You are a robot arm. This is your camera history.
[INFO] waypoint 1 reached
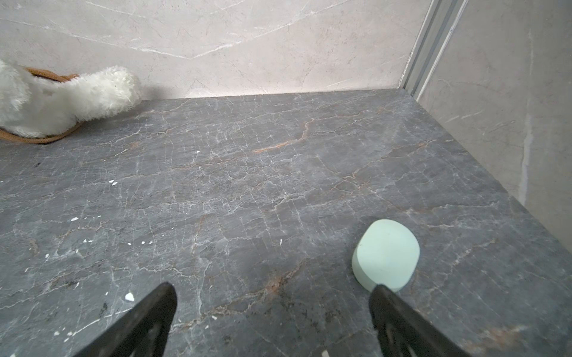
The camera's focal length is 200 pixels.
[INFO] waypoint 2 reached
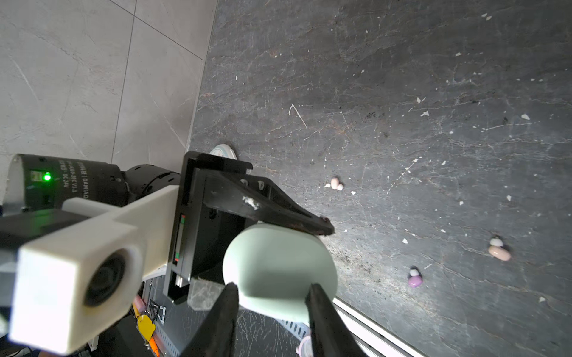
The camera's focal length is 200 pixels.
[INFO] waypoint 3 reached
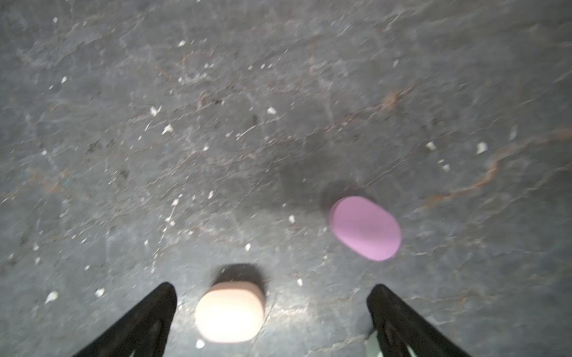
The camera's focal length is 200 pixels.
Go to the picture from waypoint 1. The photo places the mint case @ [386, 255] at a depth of 6.3 inches.
